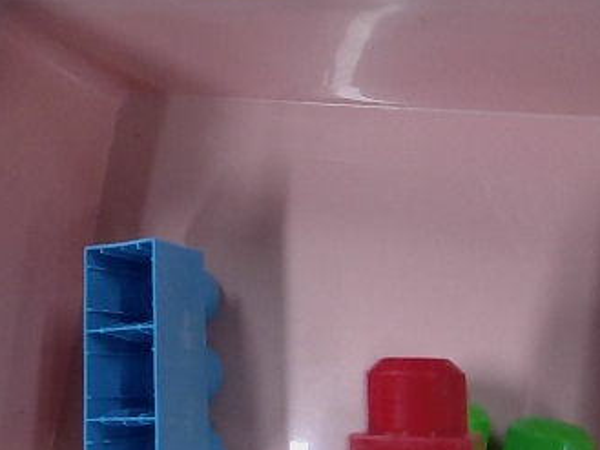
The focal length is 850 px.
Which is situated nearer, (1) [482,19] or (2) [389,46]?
(1) [482,19]

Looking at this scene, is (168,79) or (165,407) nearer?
(165,407)

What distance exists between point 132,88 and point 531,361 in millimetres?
204

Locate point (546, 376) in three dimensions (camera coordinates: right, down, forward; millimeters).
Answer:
(84, 52, 304)

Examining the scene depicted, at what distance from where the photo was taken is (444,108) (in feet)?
1.080

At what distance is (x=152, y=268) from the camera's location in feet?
0.975

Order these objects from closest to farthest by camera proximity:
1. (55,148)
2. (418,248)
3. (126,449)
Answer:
(126,449)
(418,248)
(55,148)

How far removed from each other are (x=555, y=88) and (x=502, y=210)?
48mm

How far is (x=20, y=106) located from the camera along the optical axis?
0.332 m

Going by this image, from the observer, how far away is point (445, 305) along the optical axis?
1.048 ft

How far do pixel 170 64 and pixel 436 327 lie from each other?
146 millimetres

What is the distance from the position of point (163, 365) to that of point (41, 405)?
0.336ft

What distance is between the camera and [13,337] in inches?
13.58

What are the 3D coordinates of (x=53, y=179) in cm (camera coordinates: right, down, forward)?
(-10.5, -2.0, 35.6)

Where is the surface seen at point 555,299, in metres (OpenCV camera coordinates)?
(0.088, 0.026, 0.307)

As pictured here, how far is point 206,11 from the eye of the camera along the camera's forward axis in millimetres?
280

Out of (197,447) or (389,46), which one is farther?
(197,447)

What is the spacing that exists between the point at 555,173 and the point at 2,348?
0.225 metres

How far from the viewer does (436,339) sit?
318mm

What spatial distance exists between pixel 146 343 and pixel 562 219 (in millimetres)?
157

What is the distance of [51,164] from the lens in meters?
0.353

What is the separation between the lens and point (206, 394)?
32.8 centimetres

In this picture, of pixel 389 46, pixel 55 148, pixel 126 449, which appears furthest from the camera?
pixel 55 148
